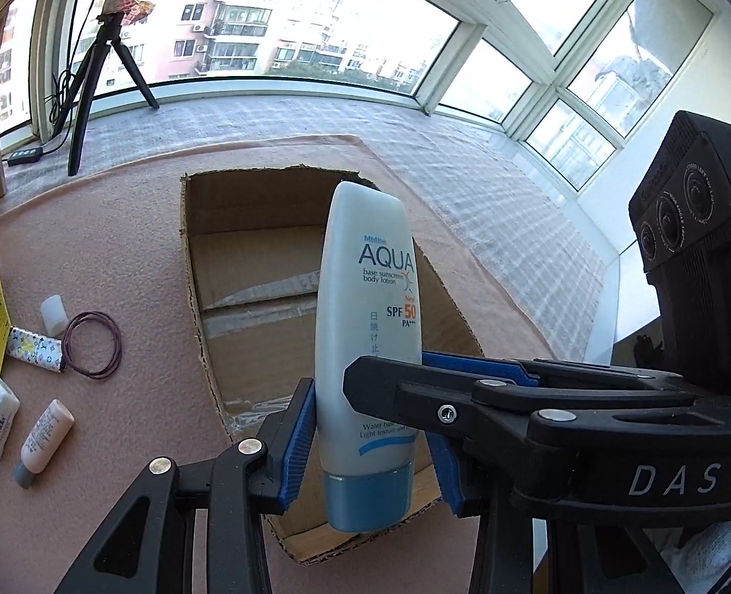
Question: Camera-wise, pixel 249,251 or pixel 380,205, which is closer?
Answer: Pixel 380,205 is closer to the camera.

Question: Compute the depth of pixel 184,245 in camera coordinates. No need to be exact.
Answer: I'd say 163 mm.

Question: Find the difference in distance from the camera, pixel 247,359 versus pixel 198,424. No need to be exact.
Answer: About 37 mm further away.

Question: How far does pixel 351,442 lie from the point of view of this shot? No need to be exact.
Answer: The depth is 101 mm.

